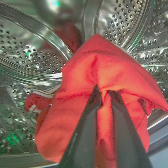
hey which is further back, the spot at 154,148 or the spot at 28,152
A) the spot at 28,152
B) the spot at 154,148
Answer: A)
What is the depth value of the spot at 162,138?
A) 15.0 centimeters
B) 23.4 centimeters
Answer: A)
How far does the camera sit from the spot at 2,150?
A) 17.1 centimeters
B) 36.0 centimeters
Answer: A)
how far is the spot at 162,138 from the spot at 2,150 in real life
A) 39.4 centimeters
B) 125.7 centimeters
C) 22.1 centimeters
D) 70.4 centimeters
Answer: C)
